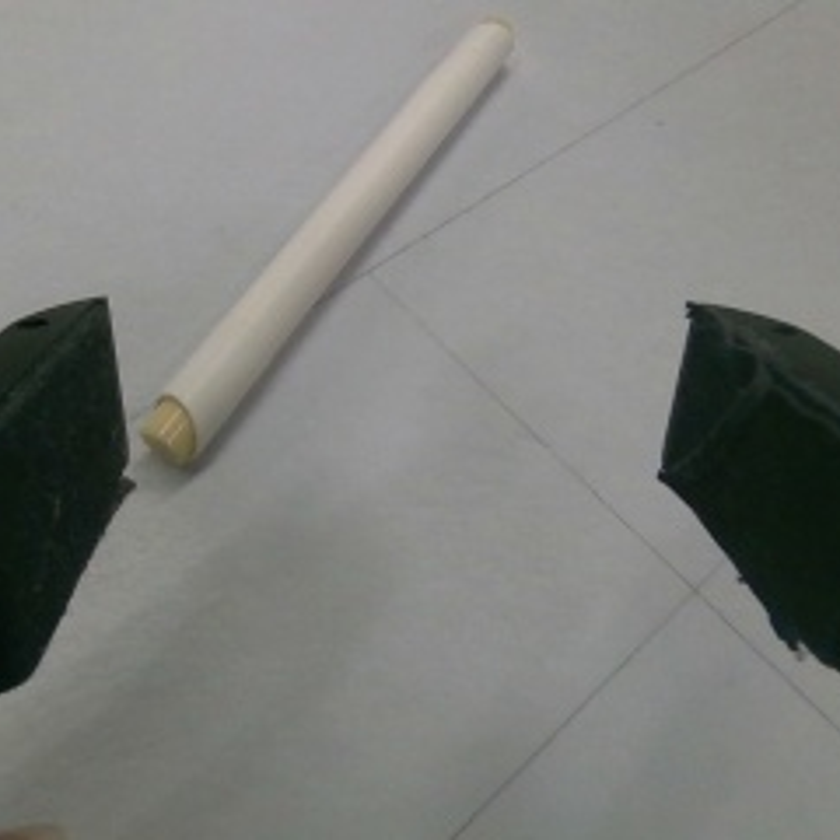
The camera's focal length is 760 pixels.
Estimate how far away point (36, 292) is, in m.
0.16
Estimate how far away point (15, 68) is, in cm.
19.4
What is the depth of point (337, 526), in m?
0.14
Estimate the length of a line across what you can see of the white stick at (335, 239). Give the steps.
Actual size ≈ 1.2 cm
Edges: (309, 219), (353, 254)
Apparent size = √((353 - 309)² + (254 - 219)²) = 56 px
